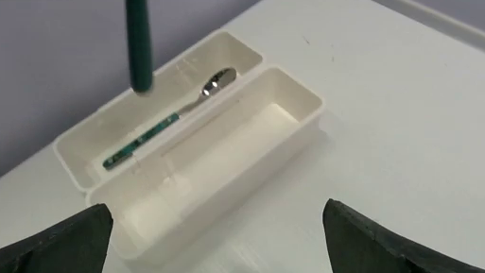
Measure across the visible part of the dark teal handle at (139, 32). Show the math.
True size ≈ 1.3 cm
Endpoints: (126, 33), (149, 32)
Apparent size = √((149 − 126)² + (33 − 32)²) = 23 px
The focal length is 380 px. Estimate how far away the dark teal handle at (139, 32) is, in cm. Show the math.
Distance from the camera = focal length × true size / apparent size = 380 × 1.3 / 23 = 21.5 cm
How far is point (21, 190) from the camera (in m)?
0.488
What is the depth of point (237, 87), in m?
0.435
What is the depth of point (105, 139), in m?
0.487
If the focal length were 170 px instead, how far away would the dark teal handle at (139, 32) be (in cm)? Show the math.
Distance from the camera = focal length × true size / apparent size = 170 × 1.3 / 23 = 9.6 cm
